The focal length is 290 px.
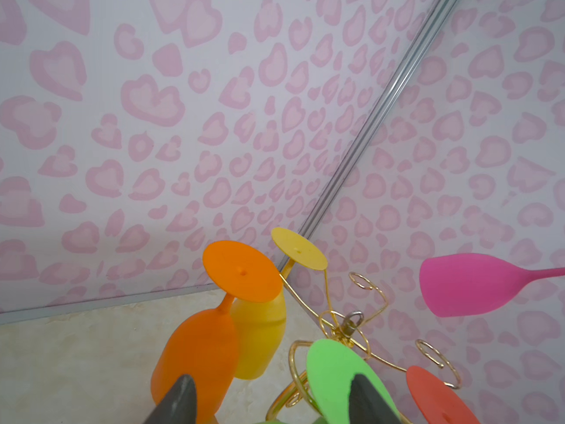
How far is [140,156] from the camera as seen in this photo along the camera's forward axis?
48.0cm

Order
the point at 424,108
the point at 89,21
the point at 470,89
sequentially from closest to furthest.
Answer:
the point at 89,21 → the point at 470,89 → the point at 424,108

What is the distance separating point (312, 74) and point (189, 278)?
0.533m

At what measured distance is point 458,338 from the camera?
0.734m

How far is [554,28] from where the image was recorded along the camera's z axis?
2.246ft

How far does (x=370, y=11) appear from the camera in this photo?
0.664 m

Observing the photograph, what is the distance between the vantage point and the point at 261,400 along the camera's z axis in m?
0.560

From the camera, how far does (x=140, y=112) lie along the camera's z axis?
17.54 inches

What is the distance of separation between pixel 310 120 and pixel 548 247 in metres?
0.582

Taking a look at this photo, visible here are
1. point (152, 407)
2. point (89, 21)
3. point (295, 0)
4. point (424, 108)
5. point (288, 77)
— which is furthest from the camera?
point (424, 108)

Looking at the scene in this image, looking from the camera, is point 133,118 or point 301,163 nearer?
point 133,118

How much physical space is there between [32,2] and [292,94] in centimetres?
43.7

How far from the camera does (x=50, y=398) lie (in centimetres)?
37.8

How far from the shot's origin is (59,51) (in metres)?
0.347

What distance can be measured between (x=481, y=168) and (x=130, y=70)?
2.541 feet

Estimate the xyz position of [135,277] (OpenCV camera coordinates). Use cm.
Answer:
(-31.4, 13.1, 60.5)

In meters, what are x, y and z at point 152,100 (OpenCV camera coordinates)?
(-0.202, -0.160, 0.450)

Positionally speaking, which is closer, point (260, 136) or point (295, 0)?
point (295, 0)

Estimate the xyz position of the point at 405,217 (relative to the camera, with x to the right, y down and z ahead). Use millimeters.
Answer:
(338, 15, 827)

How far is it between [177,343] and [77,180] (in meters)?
0.303

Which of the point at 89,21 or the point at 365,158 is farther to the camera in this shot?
the point at 365,158

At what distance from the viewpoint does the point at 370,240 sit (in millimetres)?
878

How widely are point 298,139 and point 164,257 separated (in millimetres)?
406
